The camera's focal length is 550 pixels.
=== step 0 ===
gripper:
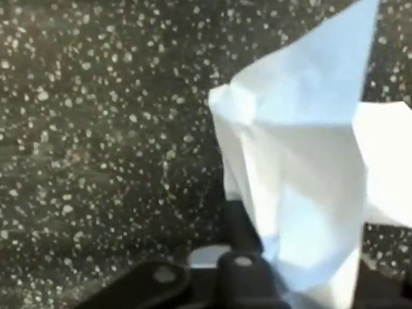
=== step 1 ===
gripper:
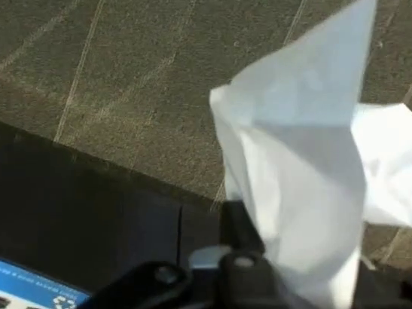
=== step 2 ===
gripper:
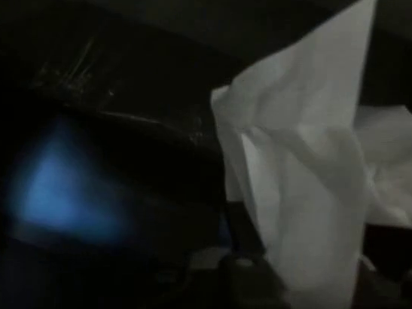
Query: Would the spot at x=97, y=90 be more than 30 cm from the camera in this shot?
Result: yes
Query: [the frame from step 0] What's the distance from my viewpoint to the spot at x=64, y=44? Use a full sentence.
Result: The range from the camera to the spot at x=64, y=44 is 17.1 cm.
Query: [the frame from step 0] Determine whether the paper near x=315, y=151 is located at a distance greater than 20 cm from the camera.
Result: no
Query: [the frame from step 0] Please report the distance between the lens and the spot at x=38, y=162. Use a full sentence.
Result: The spot at x=38, y=162 appears at a camera distance of 18.6 cm.
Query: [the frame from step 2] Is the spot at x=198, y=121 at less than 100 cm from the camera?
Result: yes
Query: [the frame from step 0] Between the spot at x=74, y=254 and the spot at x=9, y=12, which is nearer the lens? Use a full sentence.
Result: Between the spot at x=9, y=12 and the spot at x=74, y=254, the one that comes first in depth is the spot at x=9, y=12.
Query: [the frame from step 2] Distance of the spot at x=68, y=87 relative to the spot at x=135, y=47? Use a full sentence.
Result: From the spot at x=135, y=47 to the spot at x=68, y=87 it is 7.6 cm.
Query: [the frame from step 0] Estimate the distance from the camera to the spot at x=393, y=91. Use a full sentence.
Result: The camera is separated from the spot at x=393, y=91 by 17.7 cm.
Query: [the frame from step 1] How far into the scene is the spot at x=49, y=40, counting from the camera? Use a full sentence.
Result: The spot at x=49, y=40 has a depth from the camera of 92.8 cm.
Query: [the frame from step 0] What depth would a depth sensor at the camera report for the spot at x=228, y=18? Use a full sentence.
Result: The z-distance from the camera to the spot at x=228, y=18 is 16.8 cm.
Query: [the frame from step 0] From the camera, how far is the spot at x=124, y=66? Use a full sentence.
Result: The camera sees the spot at x=124, y=66 at a depth of 17.3 cm.
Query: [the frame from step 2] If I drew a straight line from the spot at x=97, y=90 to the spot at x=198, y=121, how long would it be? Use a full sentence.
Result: The actual distance between the spot at x=97, y=90 and the spot at x=198, y=121 is close to 10.0 cm.
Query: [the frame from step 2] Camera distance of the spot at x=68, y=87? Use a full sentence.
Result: The spot at x=68, y=87 is at a depth of 51.8 cm.
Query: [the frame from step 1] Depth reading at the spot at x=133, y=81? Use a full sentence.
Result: The camera is separated from the spot at x=133, y=81 by 95.2 cm.
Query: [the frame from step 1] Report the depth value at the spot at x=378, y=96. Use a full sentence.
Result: The depth of the spot at x=378, y=96 is 96.7 cm.
